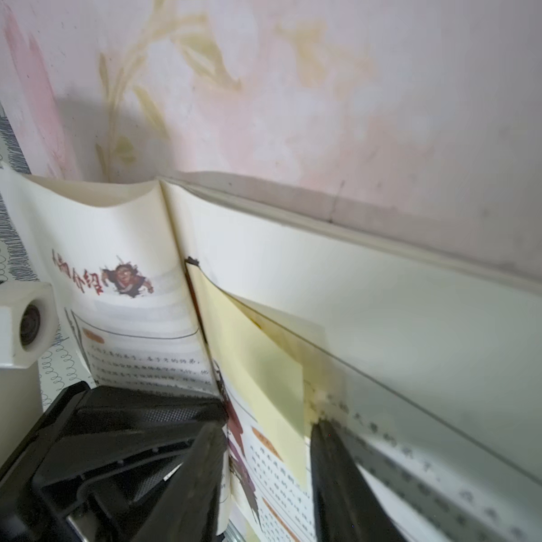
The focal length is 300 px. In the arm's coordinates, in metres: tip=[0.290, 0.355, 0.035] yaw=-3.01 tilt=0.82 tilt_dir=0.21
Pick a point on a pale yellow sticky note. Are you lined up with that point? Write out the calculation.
Pale yellow sticky note: at (265, 375)
Spot straight below the gripper: (302, 403)
Offset right in the picture ≈ -0.017 m
Offset up in the picture ≈ 0.000 m
Picture right, in the arm's axes = (cos(yaw), sin(yaw)) = (cos(-3.01), sin(-3.01)) = (-0.991, -0.131)
Picture up, in the arm's axes = (-sin(yaw), cos(yaw)) = (0.131, -0.991)
Move = offset right · picture right + offset up · picture up = -0.017 · (-0.991, -0.131) + 0.000 · (0.131, -0.991) = (0.017, 0.002) m
Target = tip + move = (0.290, 0.355) + (0.017, 0.002) = (0.307, 0.357) m
Distance to move = √(0.017² + 0.002²) = 0.017 m
Lined up (within 0.02 m)? 0.017 < 0.02, so yes
